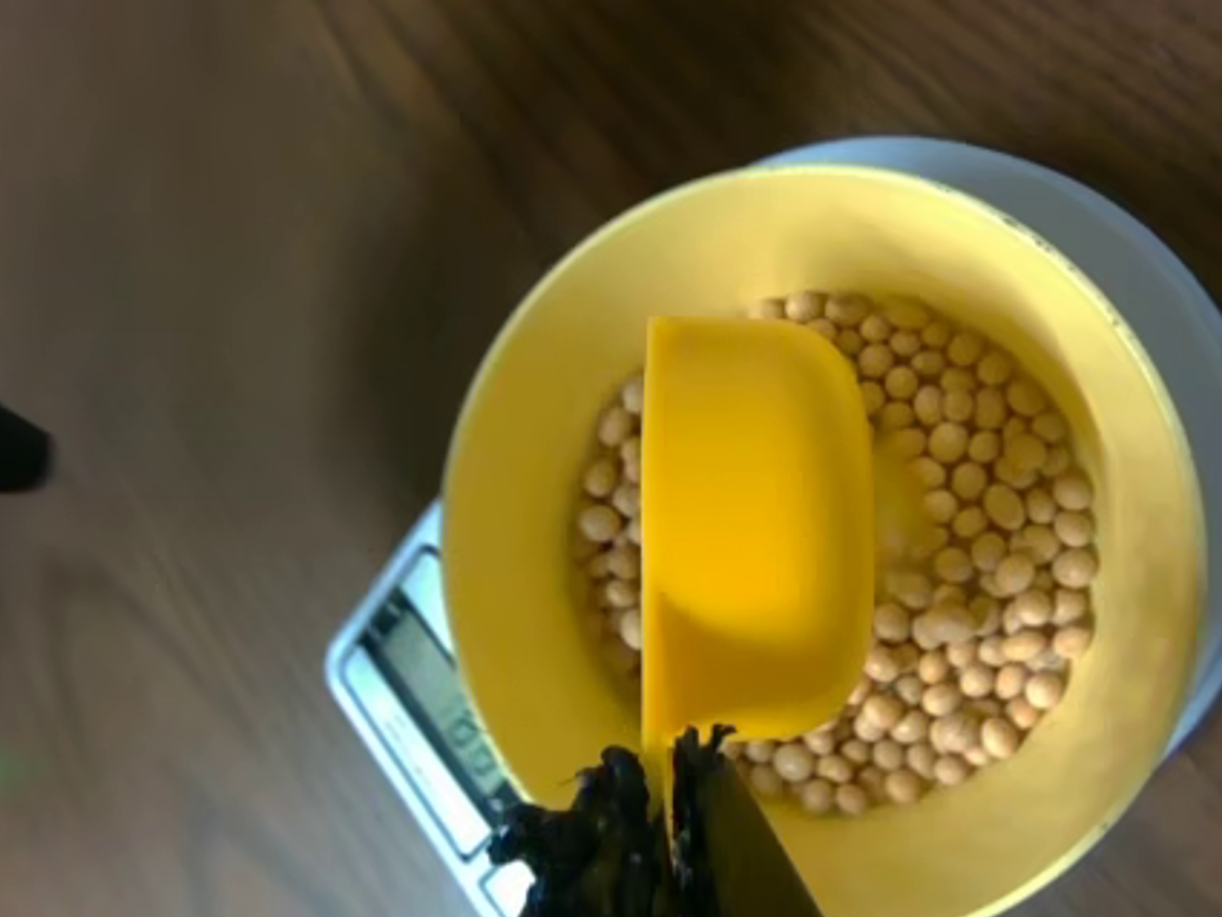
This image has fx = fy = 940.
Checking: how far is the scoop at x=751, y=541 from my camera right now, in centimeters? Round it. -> Along the camera's viewing axis, the scoop at x=751, y=541 is 12 centimeters out.
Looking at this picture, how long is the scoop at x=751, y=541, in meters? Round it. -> In the real world, the longest dimension of the scoop at x=751, y=541 is about 0.06 meters.
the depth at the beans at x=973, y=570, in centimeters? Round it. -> The beans at x=973, y=570 sits 16 centimeters from the camera.
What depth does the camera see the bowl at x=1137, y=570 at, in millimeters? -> The estimated depth of the bowl at x=1137, y=570 from the camera is 141 millimeters.
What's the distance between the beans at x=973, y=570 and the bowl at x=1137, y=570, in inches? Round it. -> A string stretched from the beans at x=973, y=570 to the bowl at x=1137, y=570 would measure 1 inch.
